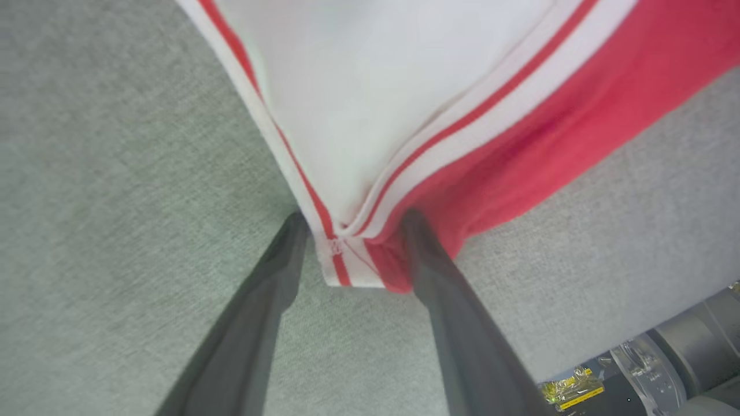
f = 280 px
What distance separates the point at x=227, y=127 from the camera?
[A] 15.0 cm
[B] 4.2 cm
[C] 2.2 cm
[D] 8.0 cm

[D]

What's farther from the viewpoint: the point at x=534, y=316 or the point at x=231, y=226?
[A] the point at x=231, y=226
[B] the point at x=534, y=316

[B]

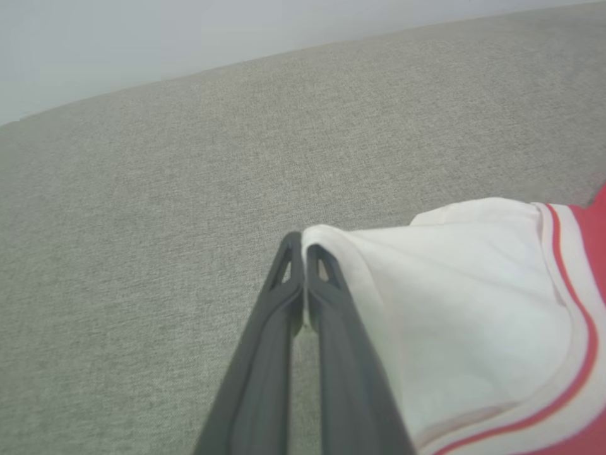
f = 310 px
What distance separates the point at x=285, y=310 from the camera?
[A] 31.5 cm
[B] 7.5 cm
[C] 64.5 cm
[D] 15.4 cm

[B]

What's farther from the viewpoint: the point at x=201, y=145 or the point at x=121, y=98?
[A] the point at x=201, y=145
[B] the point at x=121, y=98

[B]

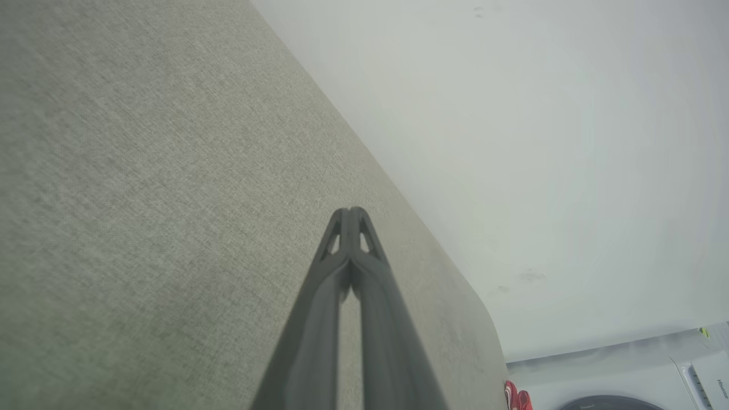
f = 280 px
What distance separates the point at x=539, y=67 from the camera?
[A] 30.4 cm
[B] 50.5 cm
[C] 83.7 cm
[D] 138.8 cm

[B]

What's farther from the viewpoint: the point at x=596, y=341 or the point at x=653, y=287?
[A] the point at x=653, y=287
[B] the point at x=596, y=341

[B]

